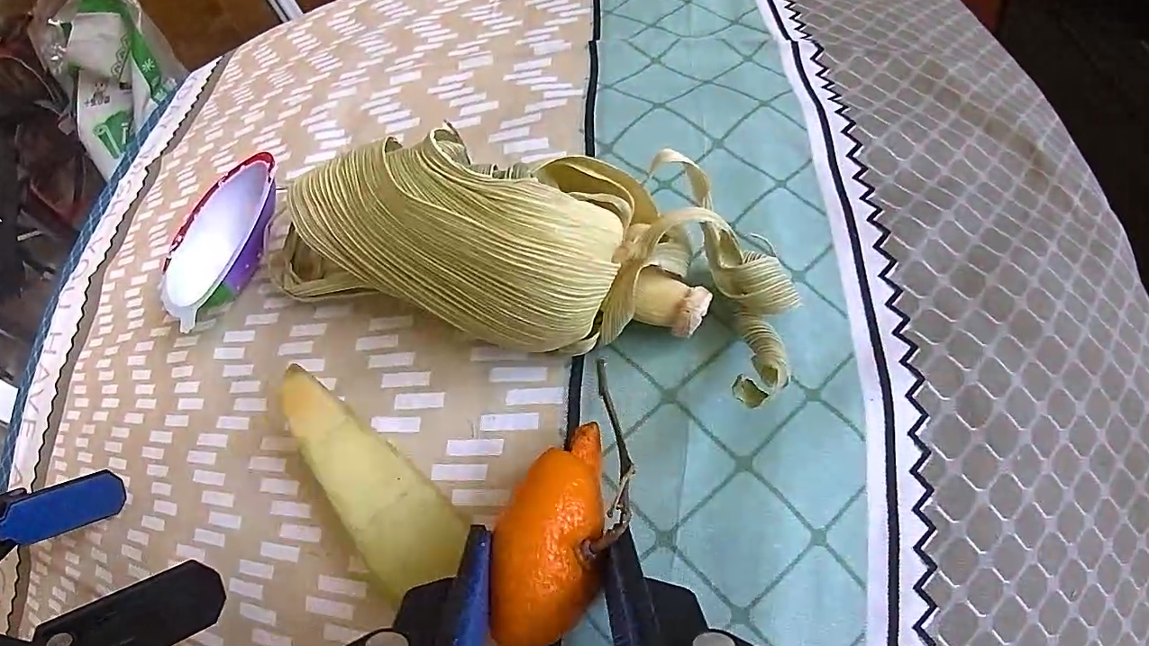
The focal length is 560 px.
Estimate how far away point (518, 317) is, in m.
0.128
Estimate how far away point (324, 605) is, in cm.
14.2
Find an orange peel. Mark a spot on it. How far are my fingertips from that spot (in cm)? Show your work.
Where the fingertips would meet: pixel (553, 558), depth ~ 12.9 cm
Orange peel: pixel (544, 555), depth ~ 11.4 cm
Forward = object depth - fingertip depth = 11.4 - 12.9 = -1.5 cm
Right of the fingertips ~ -0.2 cm
Down from the fingertips ~ -0.5 cm
Distance = sqrt(forward**2 + right**2 + down**2) = sqrt((-1.5)**2 + (-0.2)**2 + (-0.5)**2) = 1.6 cm
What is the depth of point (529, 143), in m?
0.185
